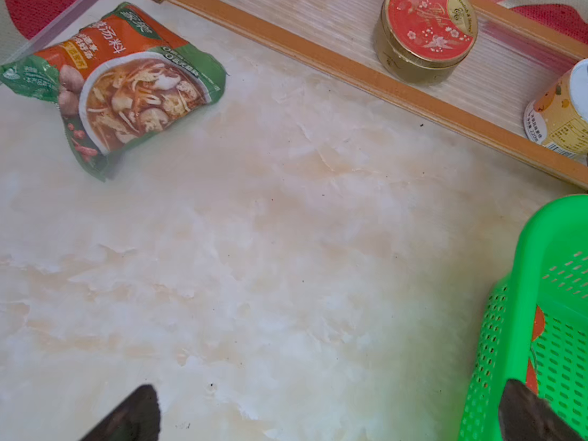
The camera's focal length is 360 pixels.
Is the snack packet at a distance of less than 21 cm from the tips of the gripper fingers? No
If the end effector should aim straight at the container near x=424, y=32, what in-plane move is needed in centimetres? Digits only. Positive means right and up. +9.8, +6.5
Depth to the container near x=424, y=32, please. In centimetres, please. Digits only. 34.8
